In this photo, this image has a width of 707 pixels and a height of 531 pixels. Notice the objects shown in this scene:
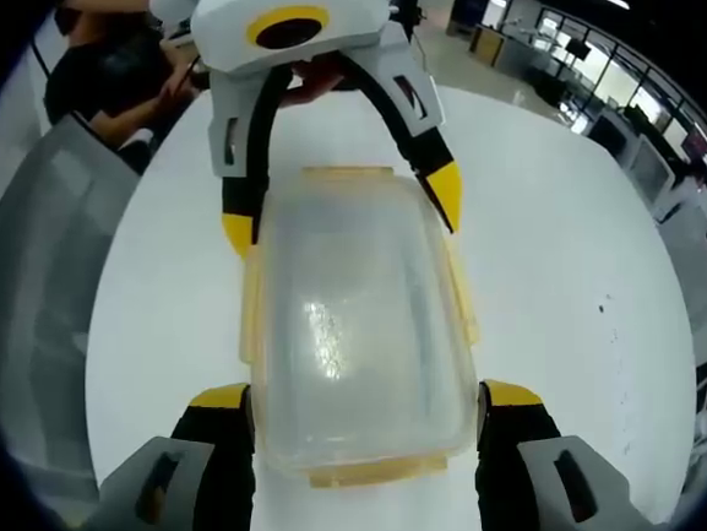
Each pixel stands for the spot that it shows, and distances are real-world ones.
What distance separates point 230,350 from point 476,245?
0.238 m

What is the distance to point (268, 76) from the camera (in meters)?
0.103

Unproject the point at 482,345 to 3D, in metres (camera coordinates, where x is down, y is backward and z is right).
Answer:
(0.067, -0.189, 0.106)

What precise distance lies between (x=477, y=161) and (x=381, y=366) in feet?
0.989

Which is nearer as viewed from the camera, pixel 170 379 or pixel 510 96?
pixel 170 379

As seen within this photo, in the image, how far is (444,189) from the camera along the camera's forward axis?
13.6 centimetres

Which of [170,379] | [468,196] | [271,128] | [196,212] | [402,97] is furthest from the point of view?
[468,196]

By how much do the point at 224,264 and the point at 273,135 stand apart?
18.9 centimetres

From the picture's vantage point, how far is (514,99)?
7.692 ft

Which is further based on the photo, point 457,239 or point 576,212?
point 576,212

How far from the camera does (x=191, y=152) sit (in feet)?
0.912

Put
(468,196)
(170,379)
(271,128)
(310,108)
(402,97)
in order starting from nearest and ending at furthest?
(402,97)
(271,128)
(170,379)
(468,196)
(310,108)

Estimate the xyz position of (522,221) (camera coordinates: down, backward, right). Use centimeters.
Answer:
(-5.3, -26.0, 20.2)

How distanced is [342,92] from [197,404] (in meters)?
0.455

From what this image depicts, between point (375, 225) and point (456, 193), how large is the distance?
65 mm

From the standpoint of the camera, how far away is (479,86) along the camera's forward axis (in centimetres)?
233.9

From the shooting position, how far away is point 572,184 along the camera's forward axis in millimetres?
326

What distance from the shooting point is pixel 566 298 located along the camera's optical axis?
0.706 ft

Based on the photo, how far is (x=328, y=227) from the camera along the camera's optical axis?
18.0 centimetres

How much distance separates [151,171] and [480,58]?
5.015 metres

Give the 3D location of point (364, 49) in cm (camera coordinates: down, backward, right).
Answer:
(-10.5, -9.4, 0.4)

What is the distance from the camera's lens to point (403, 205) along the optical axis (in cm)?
18.7
